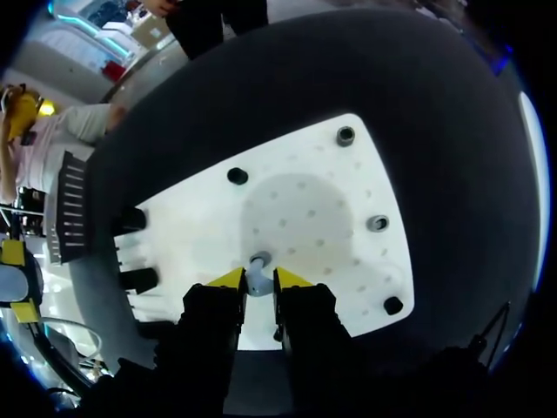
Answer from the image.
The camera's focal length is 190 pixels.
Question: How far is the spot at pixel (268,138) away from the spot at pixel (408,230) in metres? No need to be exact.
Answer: ~0.12 m

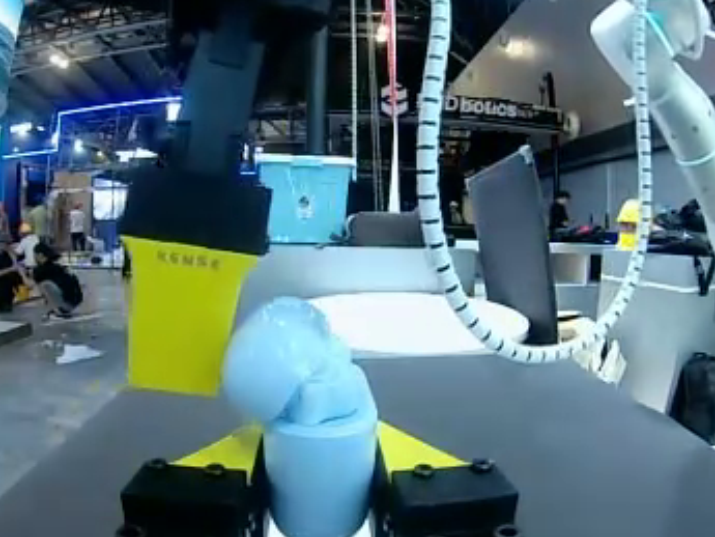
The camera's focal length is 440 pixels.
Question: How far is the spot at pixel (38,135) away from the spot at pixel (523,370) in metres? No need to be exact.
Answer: ~7.12 m

